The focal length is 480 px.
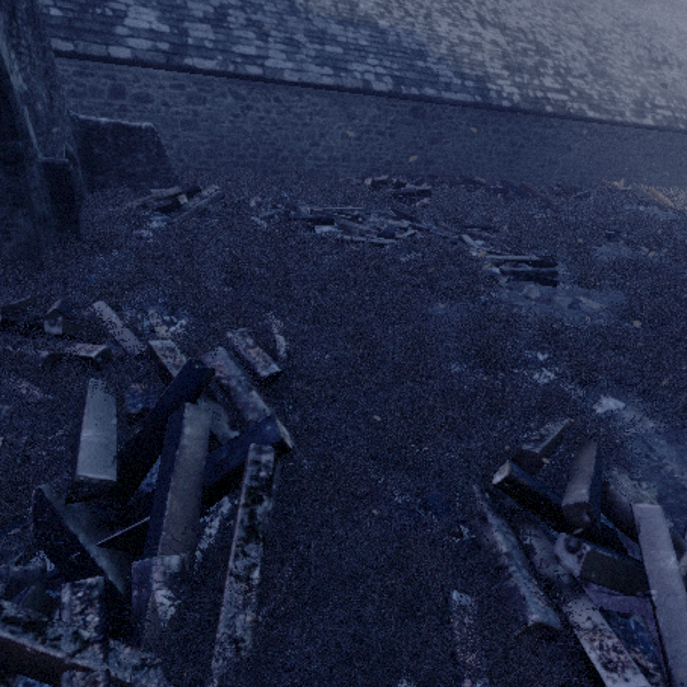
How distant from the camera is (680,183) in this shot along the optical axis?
70.4ft

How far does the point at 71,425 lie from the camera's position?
12.8ft

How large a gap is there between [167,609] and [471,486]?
80.6 inches

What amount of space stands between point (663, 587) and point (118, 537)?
3.25 metres

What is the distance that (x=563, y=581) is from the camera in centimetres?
270

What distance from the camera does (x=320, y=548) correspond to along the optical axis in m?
3.07

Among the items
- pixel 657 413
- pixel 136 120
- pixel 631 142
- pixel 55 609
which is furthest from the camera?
pixel 631 142

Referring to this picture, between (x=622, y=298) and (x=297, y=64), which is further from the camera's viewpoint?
(x=297, y=64)

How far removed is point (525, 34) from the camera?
18092mm

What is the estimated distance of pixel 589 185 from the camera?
59.5 feet

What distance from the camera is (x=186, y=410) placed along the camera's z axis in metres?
3.43

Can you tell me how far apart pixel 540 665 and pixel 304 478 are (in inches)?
67.6

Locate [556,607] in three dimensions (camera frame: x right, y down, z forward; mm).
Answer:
(1189, 1471, 2586)

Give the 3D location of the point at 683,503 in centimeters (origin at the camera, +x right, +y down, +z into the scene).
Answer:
(282, 133, 375)

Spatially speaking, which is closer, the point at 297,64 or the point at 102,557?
the point at 102,557

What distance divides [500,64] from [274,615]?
62.3 ft

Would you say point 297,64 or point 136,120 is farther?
point 297,64

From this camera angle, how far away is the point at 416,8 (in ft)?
53.0

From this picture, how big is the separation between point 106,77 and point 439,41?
10.3 meters

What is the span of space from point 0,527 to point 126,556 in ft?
2.66

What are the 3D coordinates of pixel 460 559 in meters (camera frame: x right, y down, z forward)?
(0.71, 1.30, 2.85)

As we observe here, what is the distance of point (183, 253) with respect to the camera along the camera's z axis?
7.59 meters

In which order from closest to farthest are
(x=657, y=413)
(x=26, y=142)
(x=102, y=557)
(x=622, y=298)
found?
(x=102, y=557) → (x=657, y=413) → (x=26, y=142) → (x=622, y=298)
